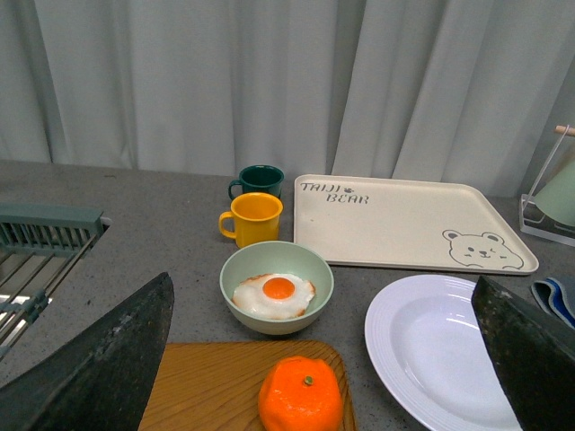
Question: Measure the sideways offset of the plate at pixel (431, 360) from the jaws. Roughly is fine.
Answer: right by 15 centimeters

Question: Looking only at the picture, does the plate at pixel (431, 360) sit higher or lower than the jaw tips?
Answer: lower

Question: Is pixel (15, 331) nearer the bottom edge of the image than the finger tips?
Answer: yes

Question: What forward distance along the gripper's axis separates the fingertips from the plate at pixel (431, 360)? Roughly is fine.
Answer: roughly 19 centimeters

